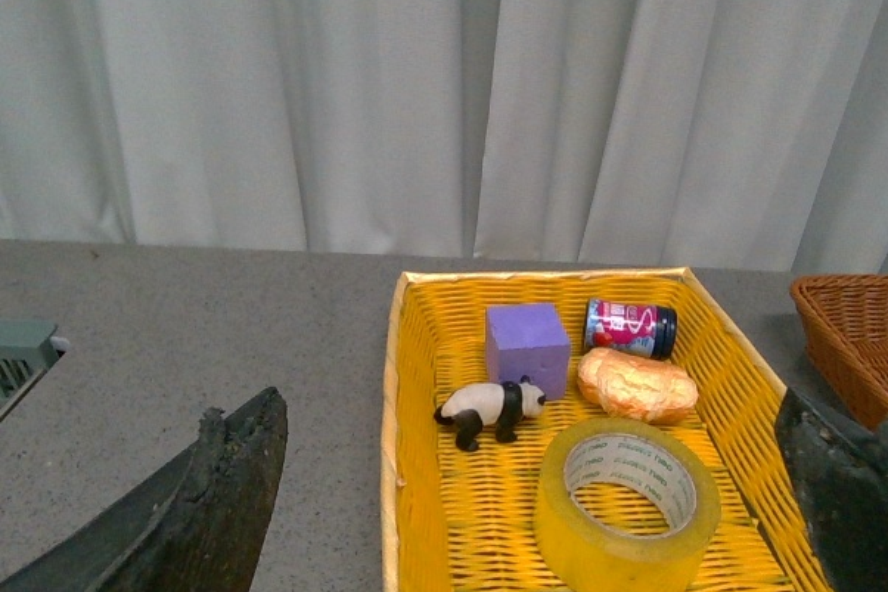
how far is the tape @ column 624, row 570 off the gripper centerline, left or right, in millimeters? 77 millimeters right
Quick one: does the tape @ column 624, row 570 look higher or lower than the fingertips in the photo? lower
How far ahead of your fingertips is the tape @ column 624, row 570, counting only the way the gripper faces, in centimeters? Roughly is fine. 13 centimeters
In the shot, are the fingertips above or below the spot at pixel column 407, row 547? above
